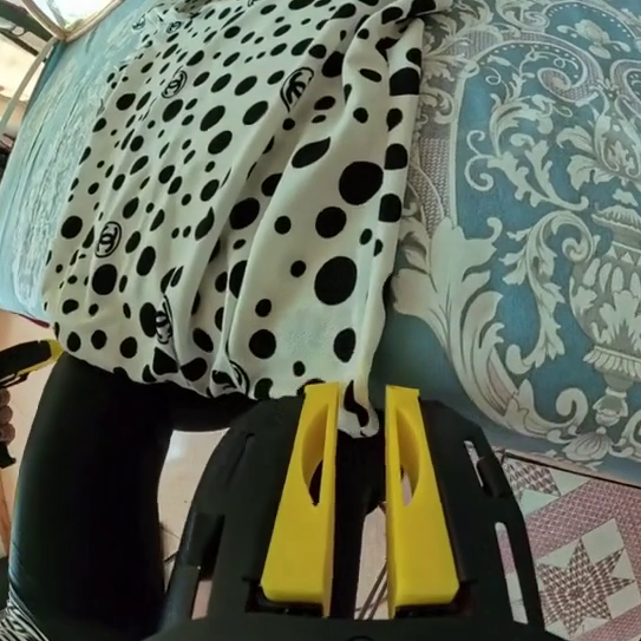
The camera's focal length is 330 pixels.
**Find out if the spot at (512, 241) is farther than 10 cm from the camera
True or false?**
True

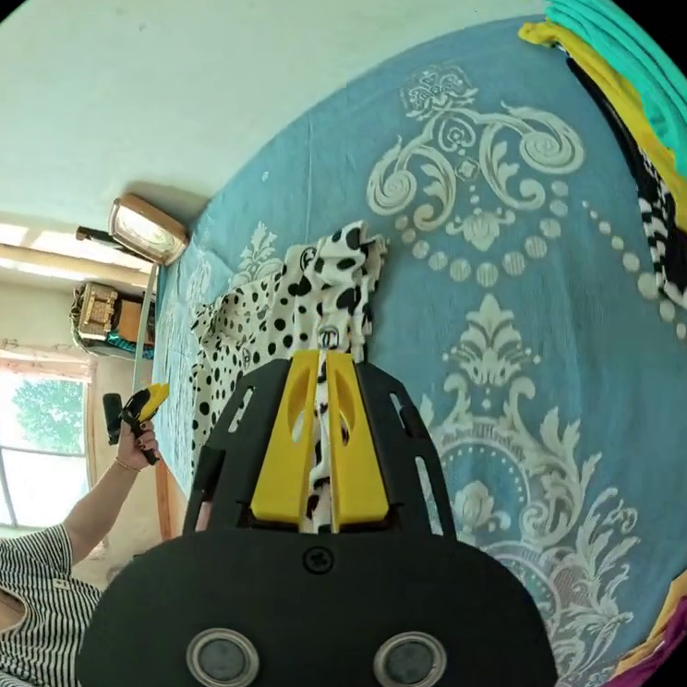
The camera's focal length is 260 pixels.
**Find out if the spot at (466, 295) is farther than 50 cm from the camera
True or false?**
False

